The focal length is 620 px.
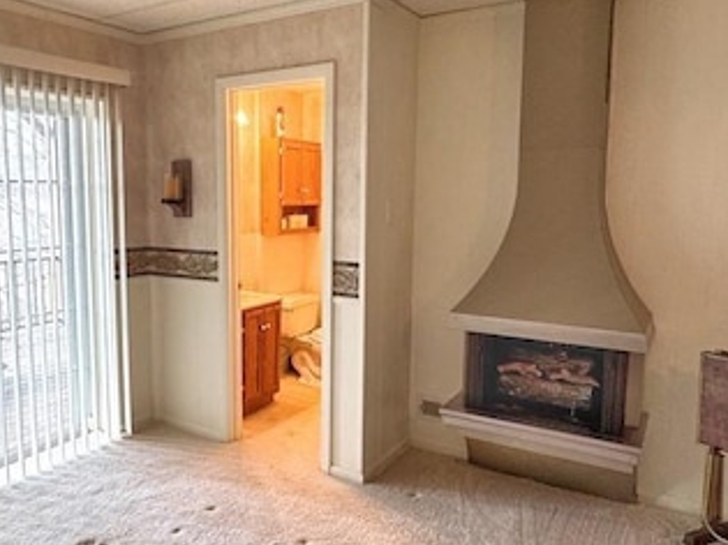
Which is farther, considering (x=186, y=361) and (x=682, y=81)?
(x=186, y=361)

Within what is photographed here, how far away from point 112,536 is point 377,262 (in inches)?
68.7

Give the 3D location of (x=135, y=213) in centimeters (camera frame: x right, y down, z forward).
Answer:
(-138, -35, 353)

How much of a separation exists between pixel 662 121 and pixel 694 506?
1753mm

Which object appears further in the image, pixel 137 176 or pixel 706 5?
pixel 137 176

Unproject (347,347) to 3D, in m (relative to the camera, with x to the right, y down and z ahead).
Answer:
(-0.11, 0.37, 3.16)

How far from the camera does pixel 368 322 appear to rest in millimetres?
3126

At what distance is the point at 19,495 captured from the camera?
2751 mm

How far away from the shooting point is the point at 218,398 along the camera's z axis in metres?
3.59

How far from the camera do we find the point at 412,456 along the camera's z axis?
3.58 meters

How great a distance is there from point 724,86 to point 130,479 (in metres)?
3.24

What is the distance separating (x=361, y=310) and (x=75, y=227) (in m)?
1.57

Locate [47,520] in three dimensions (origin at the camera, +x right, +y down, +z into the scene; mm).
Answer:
(-1403, 1099, 2579)

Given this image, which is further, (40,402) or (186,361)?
(186,361)

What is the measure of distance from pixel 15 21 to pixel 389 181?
78.8 inches

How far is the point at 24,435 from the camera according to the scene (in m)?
2.93

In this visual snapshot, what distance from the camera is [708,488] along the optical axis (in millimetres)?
2817

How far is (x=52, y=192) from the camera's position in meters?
2.94

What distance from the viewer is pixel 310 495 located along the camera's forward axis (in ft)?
9.95

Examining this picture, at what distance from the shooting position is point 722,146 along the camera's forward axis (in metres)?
2.93

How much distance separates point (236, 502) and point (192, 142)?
193 cm
